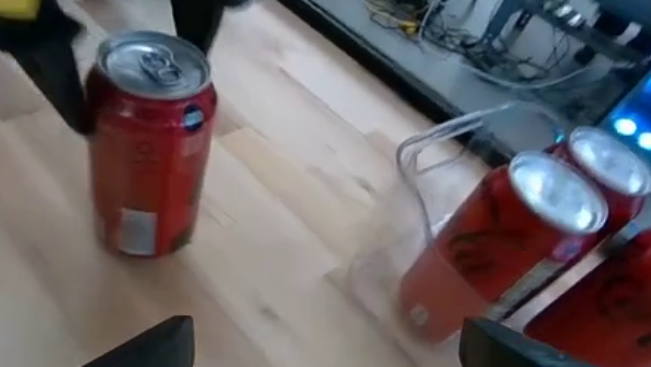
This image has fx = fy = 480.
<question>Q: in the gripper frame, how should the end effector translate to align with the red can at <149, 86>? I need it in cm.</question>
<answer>Left 7.3 cm; up 5.2 cm.</answer>
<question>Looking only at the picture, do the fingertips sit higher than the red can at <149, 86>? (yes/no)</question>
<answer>No.</answer>
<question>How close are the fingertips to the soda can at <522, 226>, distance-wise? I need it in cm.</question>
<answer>16.7 cm.</answer>
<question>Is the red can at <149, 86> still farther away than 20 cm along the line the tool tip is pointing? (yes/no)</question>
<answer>No.</answer>
